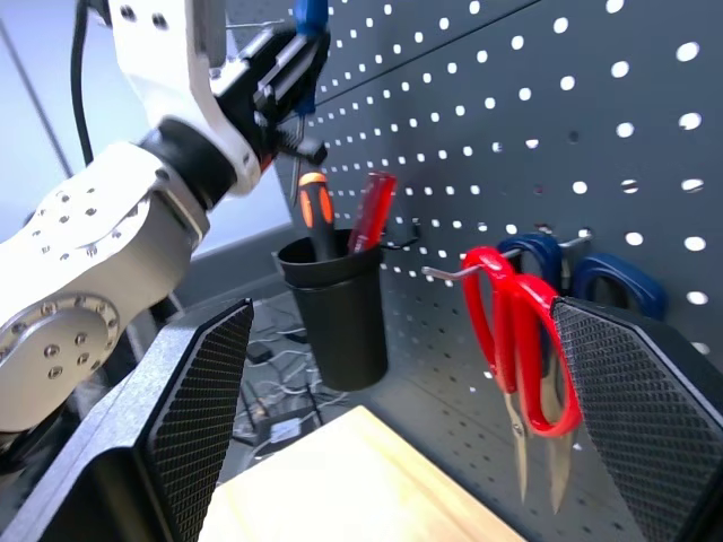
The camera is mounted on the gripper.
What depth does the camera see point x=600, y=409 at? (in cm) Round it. 9 cm or so.
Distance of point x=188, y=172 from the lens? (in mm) It's roughly 213 mm from the lens.
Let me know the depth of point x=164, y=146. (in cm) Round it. Around 21 cm.
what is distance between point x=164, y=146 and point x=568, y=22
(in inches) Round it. ~8 in
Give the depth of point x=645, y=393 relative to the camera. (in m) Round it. 0.07 m from the camera.
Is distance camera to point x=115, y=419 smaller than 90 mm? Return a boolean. true
